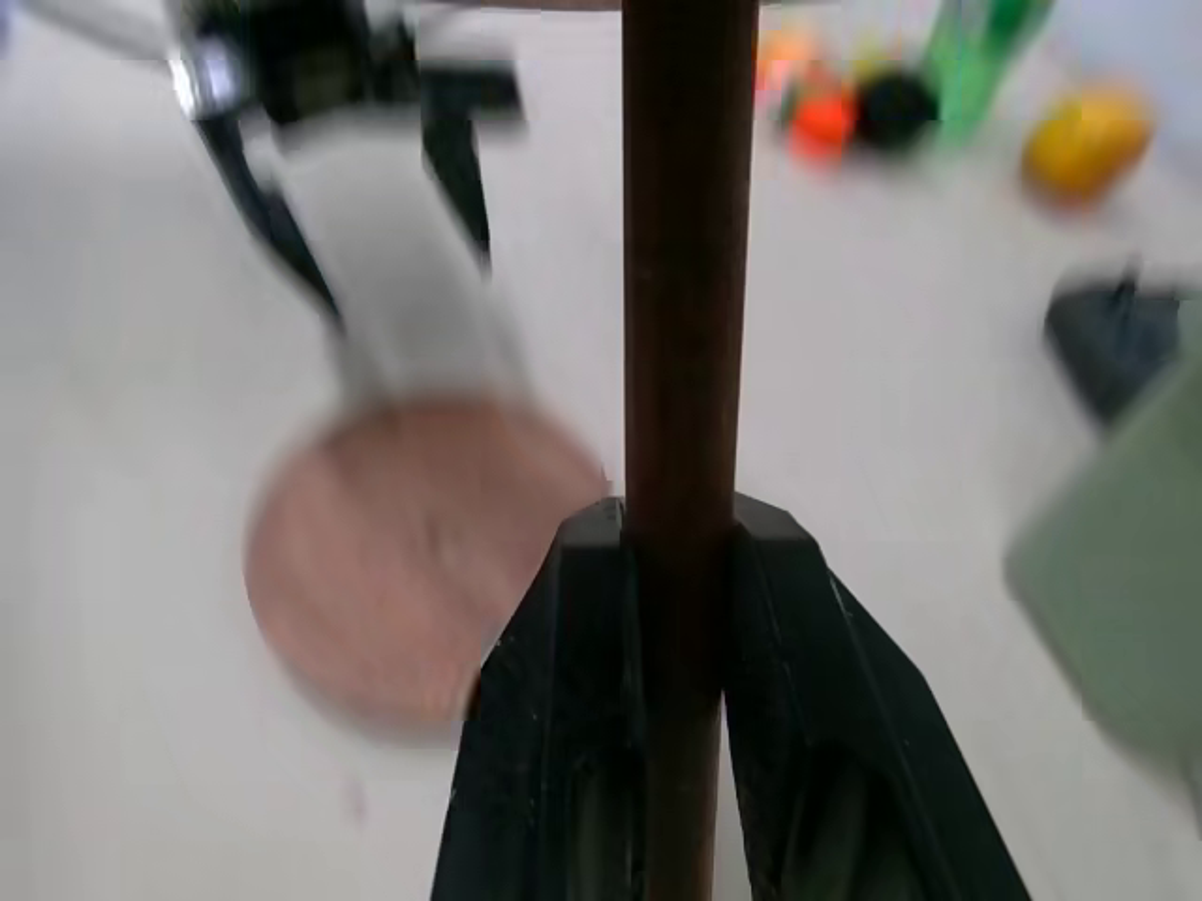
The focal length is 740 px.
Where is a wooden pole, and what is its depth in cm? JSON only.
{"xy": [690, 282], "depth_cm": 7.3}
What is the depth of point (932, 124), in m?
0.48
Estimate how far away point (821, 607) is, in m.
0.07
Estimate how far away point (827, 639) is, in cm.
6.6
